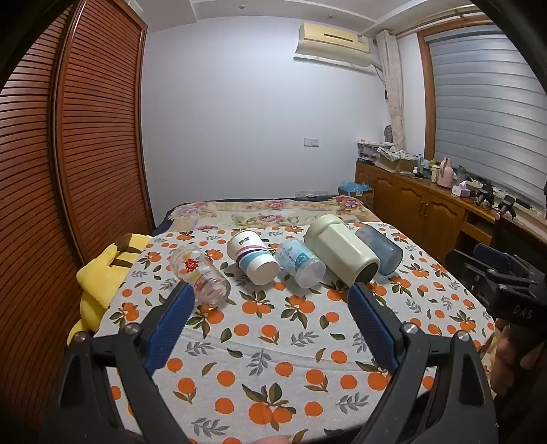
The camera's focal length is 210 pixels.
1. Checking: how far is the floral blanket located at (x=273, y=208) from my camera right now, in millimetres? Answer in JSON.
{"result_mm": 1459}
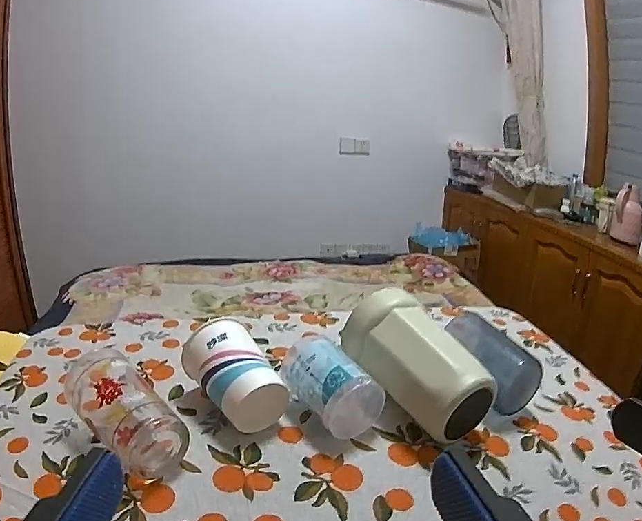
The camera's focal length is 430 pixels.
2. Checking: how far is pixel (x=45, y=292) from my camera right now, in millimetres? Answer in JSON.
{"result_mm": 2085}
